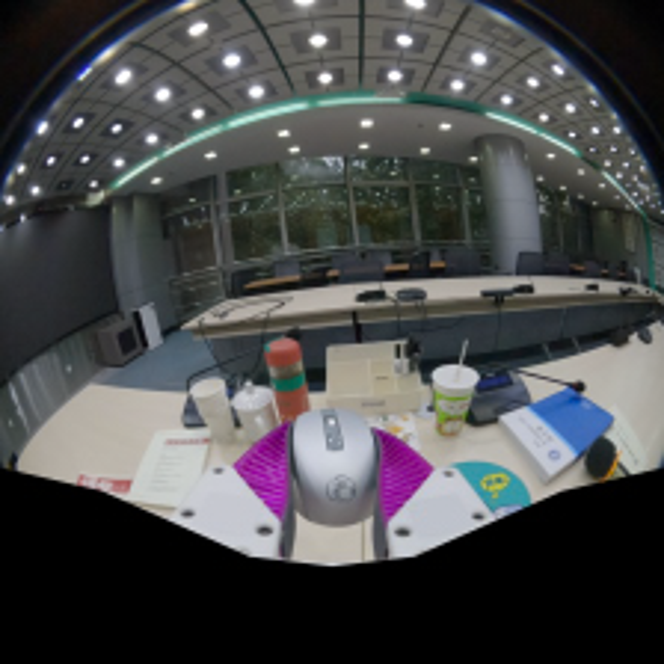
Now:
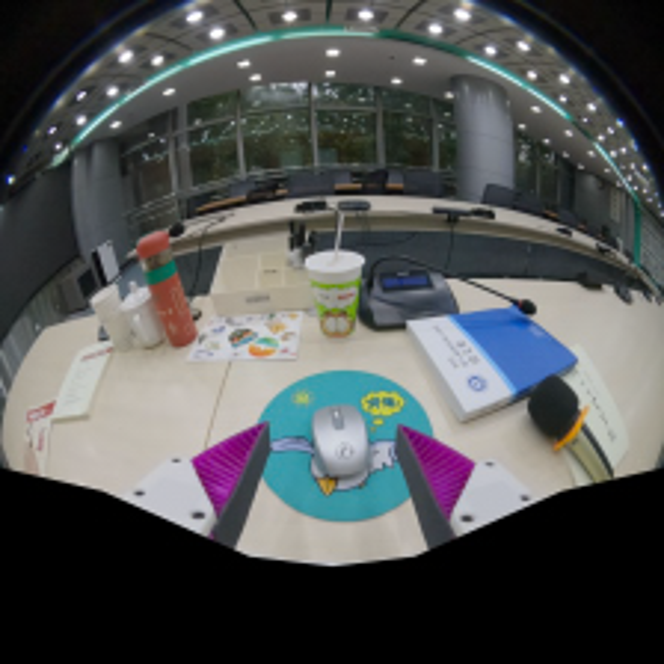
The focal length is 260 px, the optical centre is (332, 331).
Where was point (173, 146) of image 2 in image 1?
[215, 216]
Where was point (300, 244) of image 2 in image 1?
[410, 354]
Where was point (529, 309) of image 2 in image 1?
[580, 387]
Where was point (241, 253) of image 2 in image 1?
[347, 358]
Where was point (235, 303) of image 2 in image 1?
[351, 407]
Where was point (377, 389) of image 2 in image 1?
[490, 472]
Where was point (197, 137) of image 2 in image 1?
[236, 209]
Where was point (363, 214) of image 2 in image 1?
[421, 304]
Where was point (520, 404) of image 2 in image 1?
[579, 462]
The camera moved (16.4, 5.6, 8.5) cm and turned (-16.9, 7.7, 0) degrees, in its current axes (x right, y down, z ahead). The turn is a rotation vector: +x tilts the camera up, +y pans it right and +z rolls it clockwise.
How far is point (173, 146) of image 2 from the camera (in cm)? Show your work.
In image 1: (215, 216)
Lens distortion: too large to triangulate
Depth ≈ 320.5 cm
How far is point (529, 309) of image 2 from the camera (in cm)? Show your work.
In image 1: (580, 387)
Lens distortion: too large to triangulate
Depth ≈ 40.5 cm
